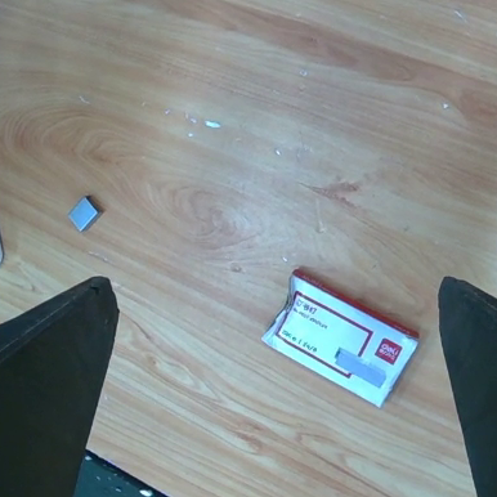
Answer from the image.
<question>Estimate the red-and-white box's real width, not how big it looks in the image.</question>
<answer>I'd estimate 1.6 in.</answer>
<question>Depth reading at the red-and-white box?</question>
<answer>The red-and-white box sits about 10.5 in away.</answer>
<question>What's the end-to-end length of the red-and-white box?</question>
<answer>Around 2.5 in, longest side.</answer>
